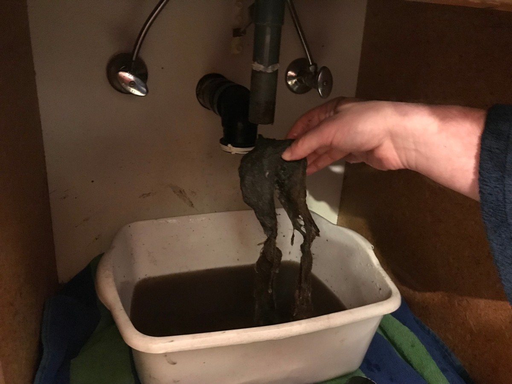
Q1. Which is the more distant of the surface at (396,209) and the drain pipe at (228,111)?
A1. The surface at (396,209)

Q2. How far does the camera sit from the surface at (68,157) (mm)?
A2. 953 mm

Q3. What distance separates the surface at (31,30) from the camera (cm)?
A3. 87 cm

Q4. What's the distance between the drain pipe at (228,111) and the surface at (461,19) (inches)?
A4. 13 in

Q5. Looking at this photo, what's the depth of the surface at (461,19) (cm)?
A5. 85 cm

